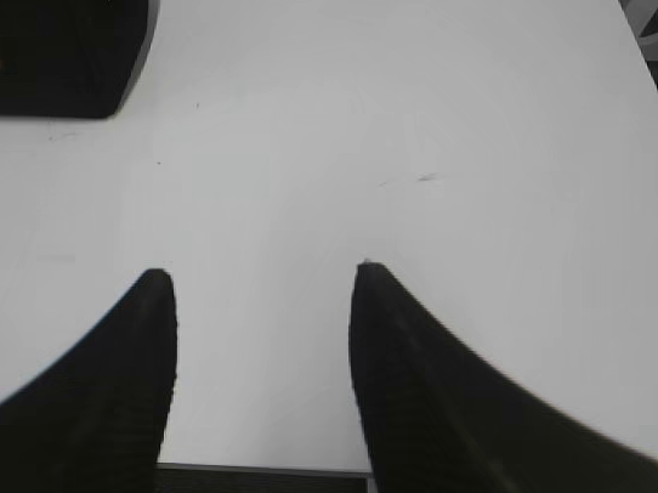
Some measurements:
[request] The bag @ (38, 18): offset from the fingertips, in the hand frame? Give it in metres.
[reply] 0.134 m left, 0.017 m up and 0.280 m forward
